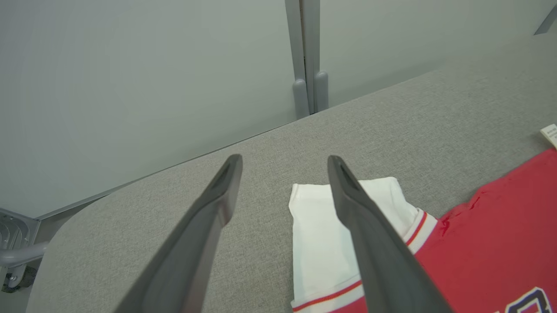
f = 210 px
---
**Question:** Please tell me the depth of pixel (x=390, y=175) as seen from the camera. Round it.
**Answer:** 10 inches

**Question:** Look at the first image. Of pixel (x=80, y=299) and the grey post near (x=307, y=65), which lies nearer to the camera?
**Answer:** Pixel (x=80, y=299)

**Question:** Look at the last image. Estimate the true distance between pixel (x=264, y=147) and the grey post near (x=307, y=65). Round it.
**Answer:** 14 inches

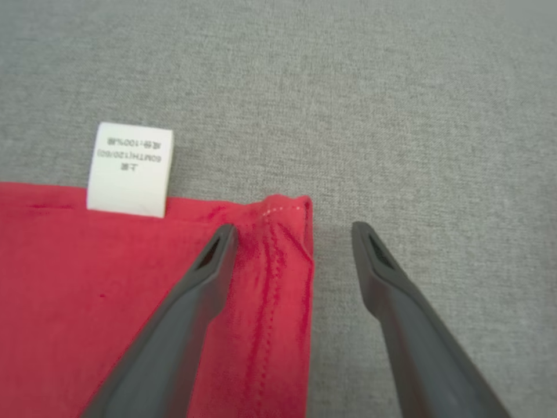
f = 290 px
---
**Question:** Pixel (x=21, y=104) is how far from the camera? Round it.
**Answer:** 5 inches

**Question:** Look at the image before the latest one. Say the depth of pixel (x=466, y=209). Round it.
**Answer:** 8 inches

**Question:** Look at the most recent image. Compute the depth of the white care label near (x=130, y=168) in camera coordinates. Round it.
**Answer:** 4 inches

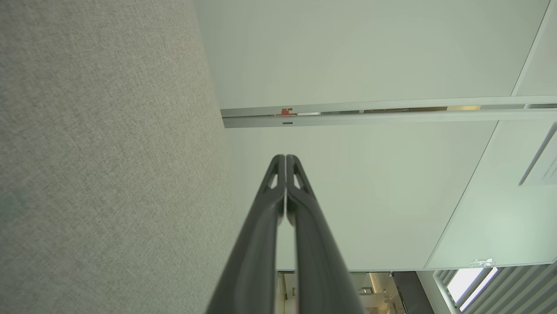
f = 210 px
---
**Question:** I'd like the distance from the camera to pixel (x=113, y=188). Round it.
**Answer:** 6 inches

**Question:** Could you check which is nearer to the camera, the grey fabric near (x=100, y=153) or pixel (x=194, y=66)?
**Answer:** The grey fabric near (x=100, y=153)

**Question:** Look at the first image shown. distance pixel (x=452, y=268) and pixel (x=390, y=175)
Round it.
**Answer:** 4 inches

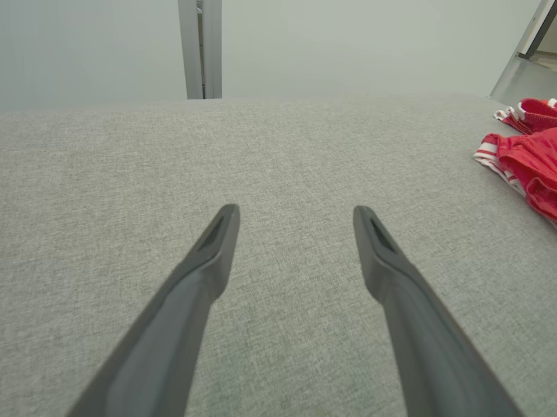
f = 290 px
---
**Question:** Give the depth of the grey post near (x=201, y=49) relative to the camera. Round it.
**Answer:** 22 inches

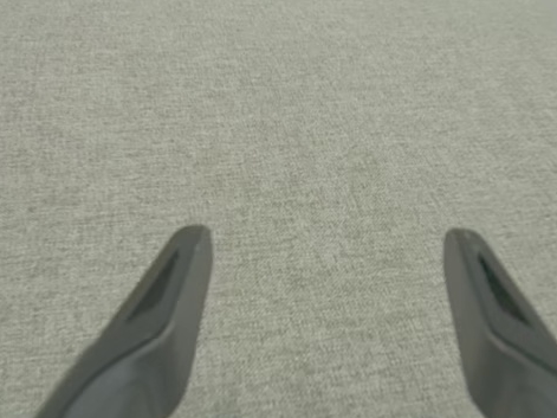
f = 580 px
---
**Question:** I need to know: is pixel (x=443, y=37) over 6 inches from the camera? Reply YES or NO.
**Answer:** YES

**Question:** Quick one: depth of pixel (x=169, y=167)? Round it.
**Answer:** 8 inches

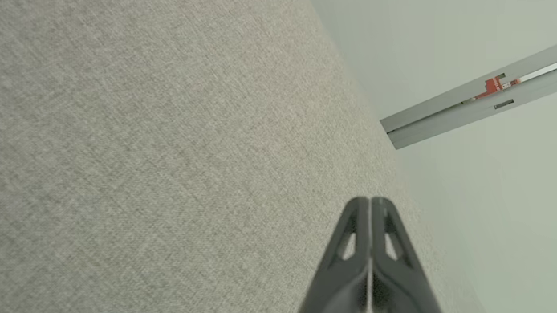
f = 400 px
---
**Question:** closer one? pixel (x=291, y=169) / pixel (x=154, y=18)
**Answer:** Pixel (x=154, y=18)

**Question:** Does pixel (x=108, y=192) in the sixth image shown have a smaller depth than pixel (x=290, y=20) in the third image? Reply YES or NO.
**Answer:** YES

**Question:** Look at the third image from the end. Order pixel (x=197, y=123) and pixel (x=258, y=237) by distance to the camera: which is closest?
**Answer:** Pixel (x=258, y=237)

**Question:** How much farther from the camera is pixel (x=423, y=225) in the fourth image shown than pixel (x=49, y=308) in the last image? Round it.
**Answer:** 2 inches

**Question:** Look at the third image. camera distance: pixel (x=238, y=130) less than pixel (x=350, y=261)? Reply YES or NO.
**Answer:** YES

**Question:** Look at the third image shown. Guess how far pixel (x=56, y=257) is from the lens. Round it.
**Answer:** 5 inches

